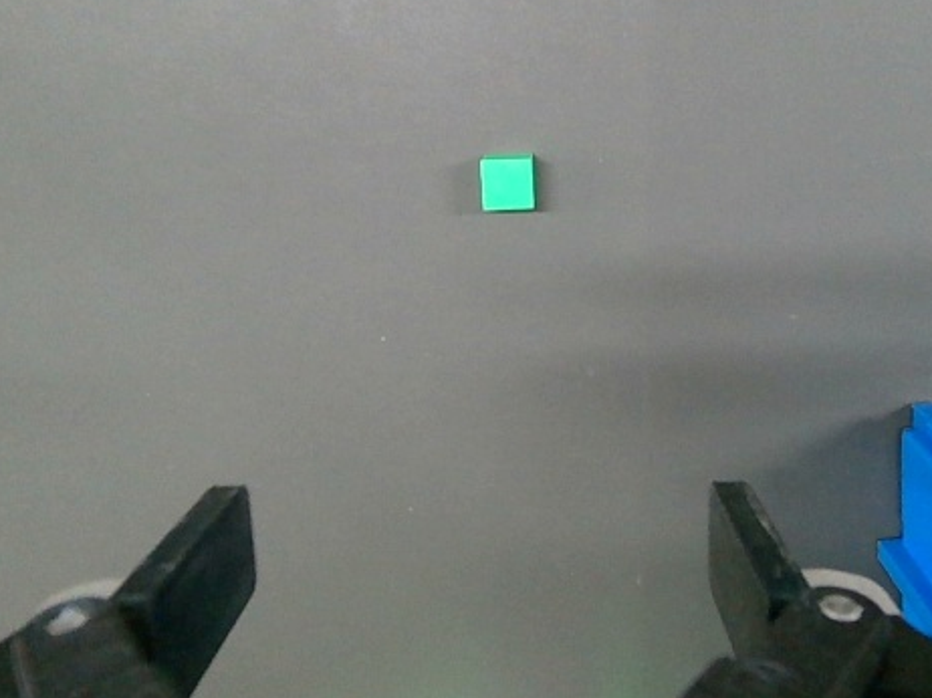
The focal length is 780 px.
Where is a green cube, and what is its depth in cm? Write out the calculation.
Position in the image: (507, 172)
Endpoints: (508, 156), (508, 210)
Size in the image = 210 - 156 = 54 px
Real size ≈ 3.9 cm
Distance = focal length * real size / size in the image = 780 * 3.9 / 54 = 56.3 cm
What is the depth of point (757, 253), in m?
0.575
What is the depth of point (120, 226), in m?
0.584
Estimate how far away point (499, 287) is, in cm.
58.6
